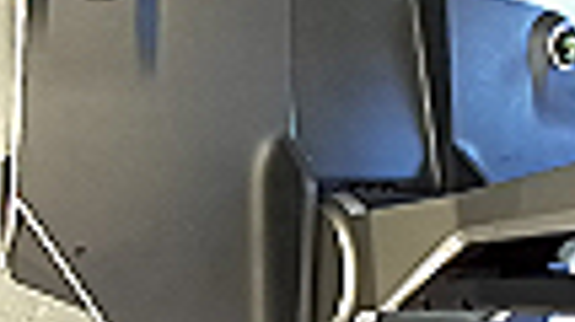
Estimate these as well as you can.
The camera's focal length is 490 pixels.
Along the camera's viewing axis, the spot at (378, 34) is 55 centimeters out.
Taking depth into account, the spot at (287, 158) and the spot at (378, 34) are 22 centimeters apart.
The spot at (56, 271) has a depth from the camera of 41 centimeters.
